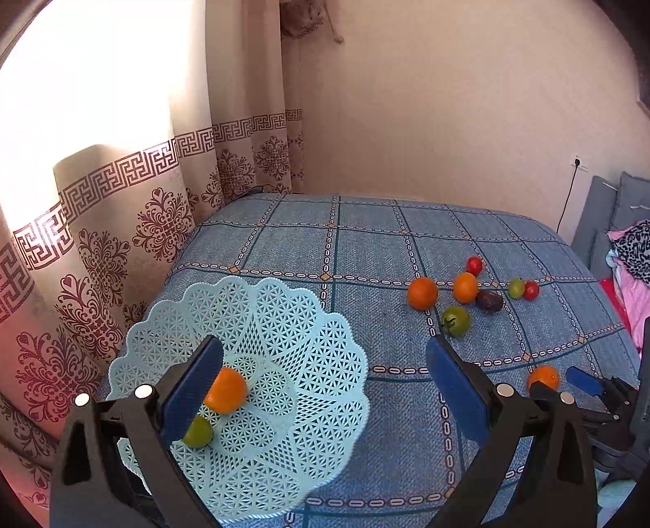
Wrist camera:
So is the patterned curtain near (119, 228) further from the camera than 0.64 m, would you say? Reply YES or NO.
NO.

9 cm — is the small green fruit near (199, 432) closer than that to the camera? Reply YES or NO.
NO.

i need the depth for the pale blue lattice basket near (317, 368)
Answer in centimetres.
About 20.7 cm.

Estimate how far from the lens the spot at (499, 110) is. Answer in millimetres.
About 792 mm.

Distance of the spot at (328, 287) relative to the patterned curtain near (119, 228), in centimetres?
About 34.7 cm.

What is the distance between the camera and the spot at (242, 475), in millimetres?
About 130 mm.

